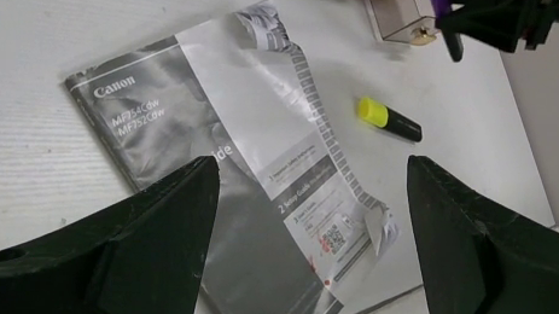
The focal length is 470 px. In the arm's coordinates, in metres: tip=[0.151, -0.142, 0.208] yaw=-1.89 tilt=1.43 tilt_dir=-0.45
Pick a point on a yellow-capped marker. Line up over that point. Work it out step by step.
Yellow-capped marker: pixel (371, 112)
Spot straight below the gripper: (83, 260)
Offset right in the image ≈ 0.251 m
Offset up in the image ≈ 0.186 m
Image right, in the arm's axes = (cos(yaw), sin(yaw)) = (cos(-1.89), sin(-1.89)) = (-0.314, -0.949)
Image up, in the arm's axes = (-sin(yaw), cos(yaw)) = (0.949, -0.314)
Move = offset right * image right + offset up * image up = 0.251 * (-0.314, -0.949) + 0.186 * (0.949, -0.314) = (0.098, -0.297) m
Goal = tip + move = (0.151, -0.142) + (0.098, -0.297) = (0.249, -0.439) m
Distance to move = sqrt(0.098^2 + (-0.297)^2) = 0.313 m
Lined up already (within 0.02 m)? 0.313 >= 0.02, so no
